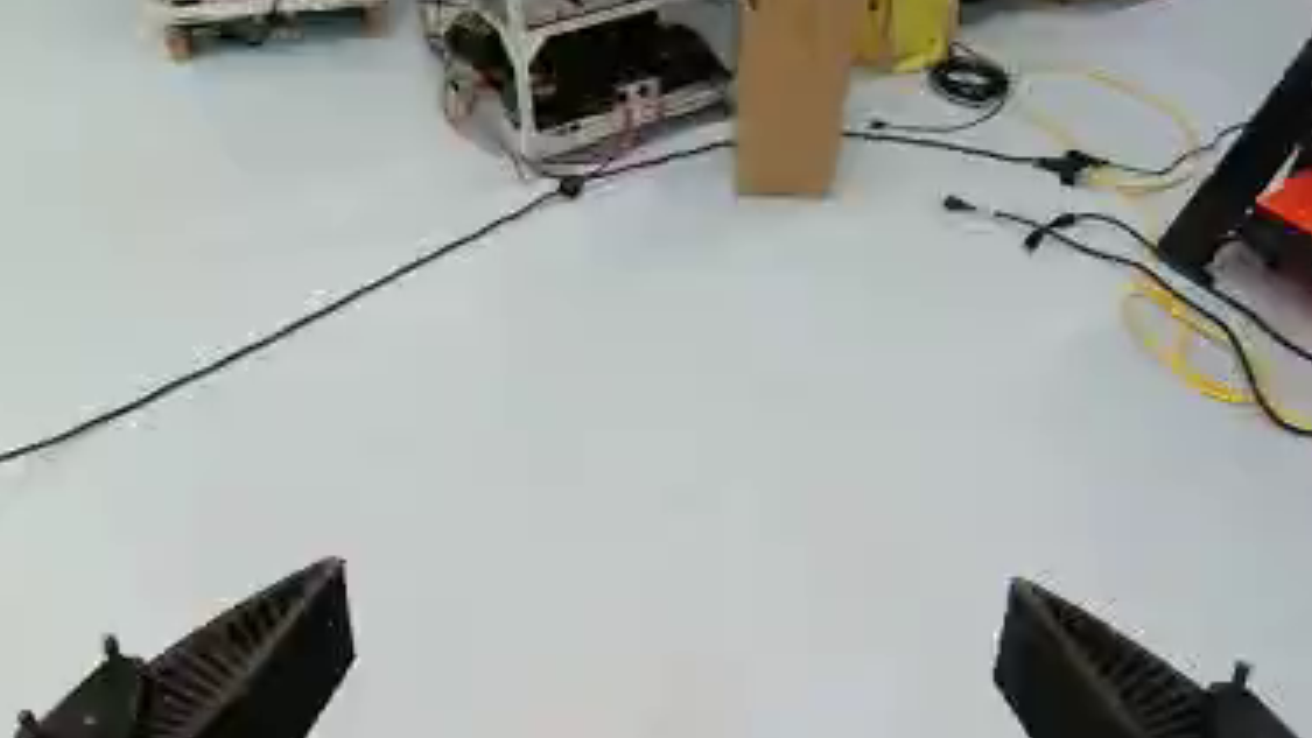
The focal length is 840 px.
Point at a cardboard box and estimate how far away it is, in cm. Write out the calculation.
Location: (792, 78)
Edges: (741, 60), (849, 68)
Apparent size = √((849 - 741)² + (68 - 60)²) = 108 px
Actual size ≈ 19.8 cm
Distance = focal length · actual size / apparent size = 840 · 19.8 / 108 = 154.0 cm
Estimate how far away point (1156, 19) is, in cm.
227.8
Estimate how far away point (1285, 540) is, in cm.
116.8
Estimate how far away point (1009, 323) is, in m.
1.46
